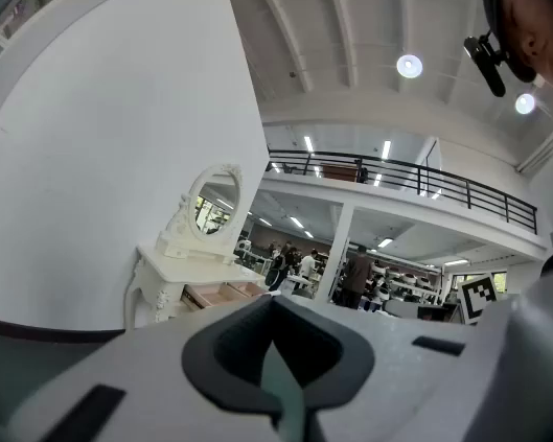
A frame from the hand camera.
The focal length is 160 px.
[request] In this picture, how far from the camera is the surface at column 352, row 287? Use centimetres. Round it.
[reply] ~245 centimetres
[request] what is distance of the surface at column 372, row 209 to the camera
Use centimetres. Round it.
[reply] ~297 centimetres
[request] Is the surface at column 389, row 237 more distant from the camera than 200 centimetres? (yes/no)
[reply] yes
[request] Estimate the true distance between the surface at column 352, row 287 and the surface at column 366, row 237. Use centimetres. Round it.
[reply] ~322 centimetres
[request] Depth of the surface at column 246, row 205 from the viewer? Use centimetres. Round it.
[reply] ~164 centimetres
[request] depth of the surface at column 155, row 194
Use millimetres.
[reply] ~835 millimetres
